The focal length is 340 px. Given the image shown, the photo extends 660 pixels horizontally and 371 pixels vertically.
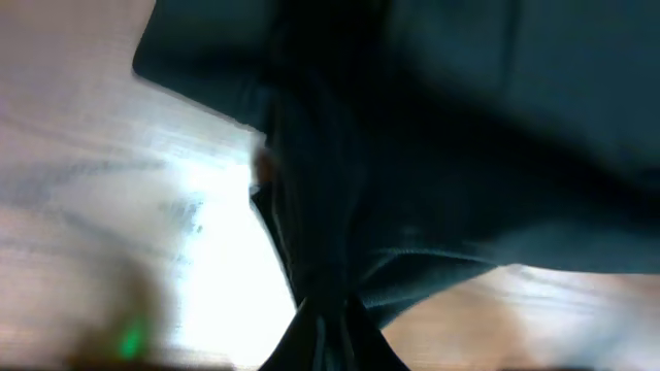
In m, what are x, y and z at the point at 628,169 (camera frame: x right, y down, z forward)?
(0.266, -0.015, 0.298)

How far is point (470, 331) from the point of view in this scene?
355 millimetres

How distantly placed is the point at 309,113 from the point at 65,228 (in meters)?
0.176

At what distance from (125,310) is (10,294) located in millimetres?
70

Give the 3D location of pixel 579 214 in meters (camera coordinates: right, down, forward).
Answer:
(0.218, 0.025, 0.293)

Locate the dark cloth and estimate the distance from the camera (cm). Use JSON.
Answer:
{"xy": [464, 135], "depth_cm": 25.2}

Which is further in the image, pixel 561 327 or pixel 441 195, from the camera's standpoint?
pixel 561 327

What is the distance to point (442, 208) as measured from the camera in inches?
10.28

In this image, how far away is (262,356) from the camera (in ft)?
0.995

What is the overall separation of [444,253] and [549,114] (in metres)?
0.136

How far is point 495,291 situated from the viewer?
33.6 cm

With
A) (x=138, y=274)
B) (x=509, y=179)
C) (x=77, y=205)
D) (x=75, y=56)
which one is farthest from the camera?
(x=509, y=179)

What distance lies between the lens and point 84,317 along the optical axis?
24.7cm

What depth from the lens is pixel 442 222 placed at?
0.264 metres

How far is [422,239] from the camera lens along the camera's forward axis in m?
0.263

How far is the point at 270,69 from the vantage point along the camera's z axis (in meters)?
0.201

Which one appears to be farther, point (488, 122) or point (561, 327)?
point (561, 327)

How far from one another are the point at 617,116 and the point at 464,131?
13.9 cm
